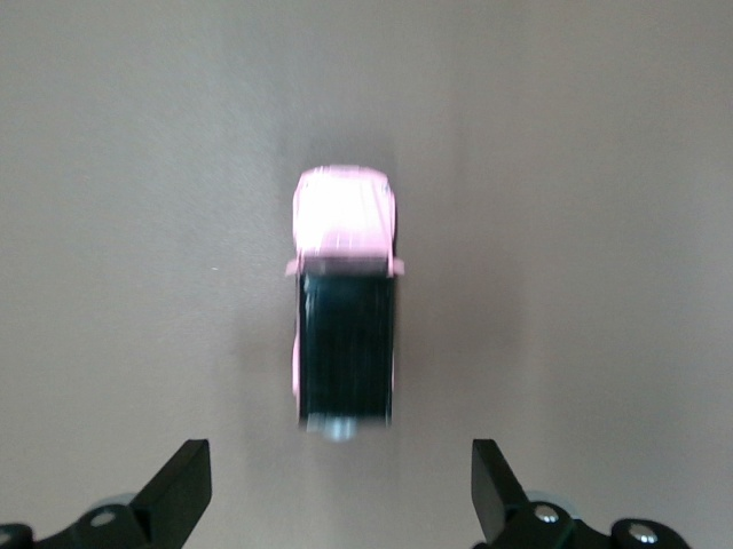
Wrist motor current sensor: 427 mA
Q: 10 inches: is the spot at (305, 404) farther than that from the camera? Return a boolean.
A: false
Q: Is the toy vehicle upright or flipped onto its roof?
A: The toy vehicle is upright.
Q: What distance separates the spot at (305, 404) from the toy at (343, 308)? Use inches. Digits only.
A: 2
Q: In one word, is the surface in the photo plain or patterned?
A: Plain
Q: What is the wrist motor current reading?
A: The wrist motor current reading is 427 mA.
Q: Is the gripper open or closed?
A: The gripper is open.
